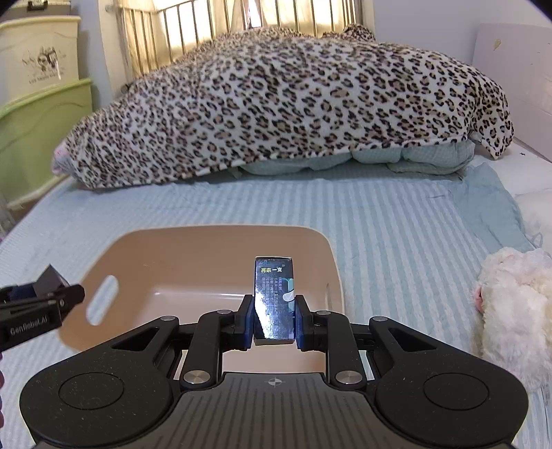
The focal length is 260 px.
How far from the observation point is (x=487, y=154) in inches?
21.16

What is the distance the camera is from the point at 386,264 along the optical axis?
1.278 ft

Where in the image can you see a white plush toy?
(514,311)

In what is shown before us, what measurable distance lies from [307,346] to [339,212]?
455 mm

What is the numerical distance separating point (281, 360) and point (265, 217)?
1.037 ft

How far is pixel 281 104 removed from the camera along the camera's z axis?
1.744 feet

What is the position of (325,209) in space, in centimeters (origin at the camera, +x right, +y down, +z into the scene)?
(10.4, -6.9, 53.4)

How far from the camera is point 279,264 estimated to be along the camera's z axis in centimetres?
13.9

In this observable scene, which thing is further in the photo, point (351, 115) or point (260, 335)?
point (351, 115)

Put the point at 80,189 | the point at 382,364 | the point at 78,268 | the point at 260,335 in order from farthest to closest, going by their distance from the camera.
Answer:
the point at 80,189
the point at 78,268
the point at 260,335
the point at 382,364

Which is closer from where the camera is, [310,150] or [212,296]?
[212,296]

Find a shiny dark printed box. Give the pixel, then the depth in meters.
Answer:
(273, 297), 0.127 meters

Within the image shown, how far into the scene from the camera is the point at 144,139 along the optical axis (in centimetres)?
62.9

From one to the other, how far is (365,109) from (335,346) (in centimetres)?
58.7

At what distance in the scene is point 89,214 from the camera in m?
0.619

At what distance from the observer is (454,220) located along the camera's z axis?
1.501 ft

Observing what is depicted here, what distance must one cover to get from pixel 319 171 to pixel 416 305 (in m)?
0.464

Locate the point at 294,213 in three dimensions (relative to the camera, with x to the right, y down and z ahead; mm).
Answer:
(38, -59, 533)

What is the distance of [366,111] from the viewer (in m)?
0.515
